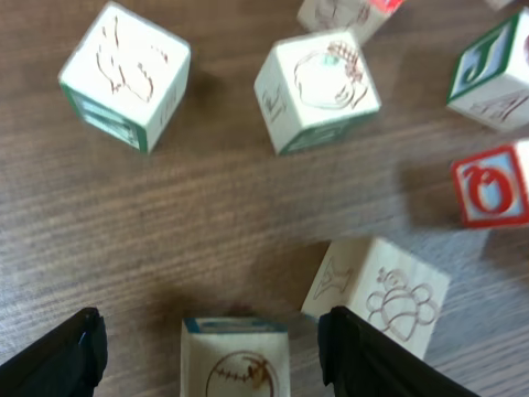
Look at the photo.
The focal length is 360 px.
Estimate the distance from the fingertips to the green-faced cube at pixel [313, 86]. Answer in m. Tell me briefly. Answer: That's about 0.080 m.
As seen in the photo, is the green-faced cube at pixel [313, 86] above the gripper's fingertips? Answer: Yes.
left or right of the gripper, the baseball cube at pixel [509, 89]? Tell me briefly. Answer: Right for the baseball cube at pixel [509, 89].
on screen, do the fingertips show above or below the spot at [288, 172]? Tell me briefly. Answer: The fingertips appear below the spot at [288, 172] in the frame.
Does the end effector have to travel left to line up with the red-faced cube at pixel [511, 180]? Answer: no
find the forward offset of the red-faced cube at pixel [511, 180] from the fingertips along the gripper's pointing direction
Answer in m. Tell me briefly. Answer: Approximately 0.046 m.
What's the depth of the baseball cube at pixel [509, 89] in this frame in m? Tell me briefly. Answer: Somewhere near 0.135 m.
